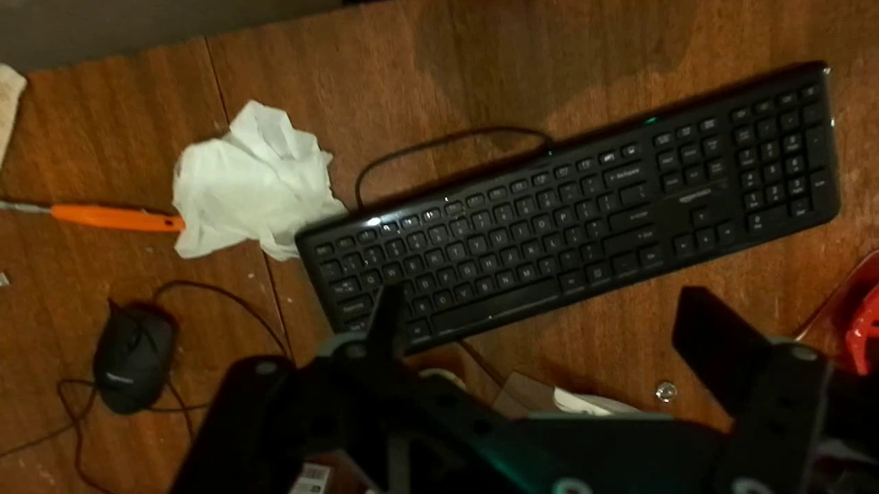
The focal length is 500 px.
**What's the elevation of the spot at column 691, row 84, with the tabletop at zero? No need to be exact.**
0 inches.

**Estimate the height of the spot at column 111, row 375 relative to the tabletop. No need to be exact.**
1 inch.

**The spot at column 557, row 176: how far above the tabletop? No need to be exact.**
1 inch.

